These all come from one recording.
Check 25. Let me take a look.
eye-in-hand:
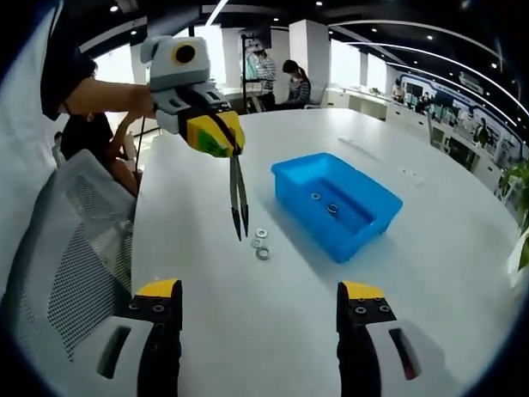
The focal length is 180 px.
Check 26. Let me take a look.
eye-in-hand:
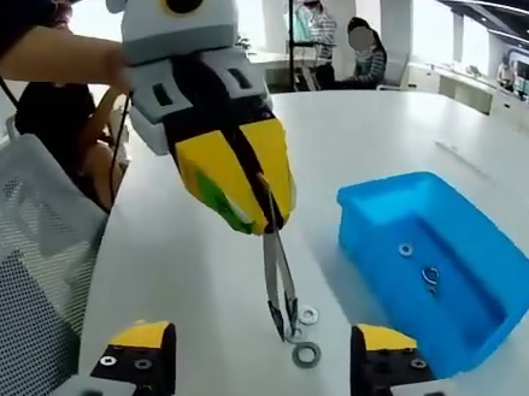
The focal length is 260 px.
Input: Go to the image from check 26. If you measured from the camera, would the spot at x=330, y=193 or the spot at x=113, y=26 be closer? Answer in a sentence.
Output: Of the spot at x=330, y=193 and the spot at x=113, y=26, the camera is closer to the spot at x=330, y=193.
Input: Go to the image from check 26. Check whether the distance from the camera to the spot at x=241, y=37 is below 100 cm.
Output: no
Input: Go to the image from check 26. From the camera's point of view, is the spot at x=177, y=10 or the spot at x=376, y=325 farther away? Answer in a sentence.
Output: Depth comparison of the spot at x=376, y=325 and the spot at x=177, y=10: the farther is the spot at x=376, y=325.
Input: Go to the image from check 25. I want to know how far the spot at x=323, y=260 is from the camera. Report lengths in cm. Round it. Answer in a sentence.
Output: By my estimate, the spot at x=323, y=260 is 20 cm from the camera.
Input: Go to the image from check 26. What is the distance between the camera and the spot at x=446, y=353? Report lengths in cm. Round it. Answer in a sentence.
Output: The spot at x=446, y=353 is at a depth of 10 cm.
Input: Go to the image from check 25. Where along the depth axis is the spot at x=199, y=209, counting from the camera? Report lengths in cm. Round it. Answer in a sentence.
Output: The distance between the lens and the spot at x=199, y=209 is 28 cm.
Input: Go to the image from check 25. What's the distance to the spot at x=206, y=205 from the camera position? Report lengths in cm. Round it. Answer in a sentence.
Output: The camera depth at the spot at x=206, y=205 is 28 cm.
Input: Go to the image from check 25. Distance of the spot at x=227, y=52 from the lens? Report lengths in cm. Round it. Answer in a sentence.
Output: The depth of the spot at x=227, y=52 is 301 cm.
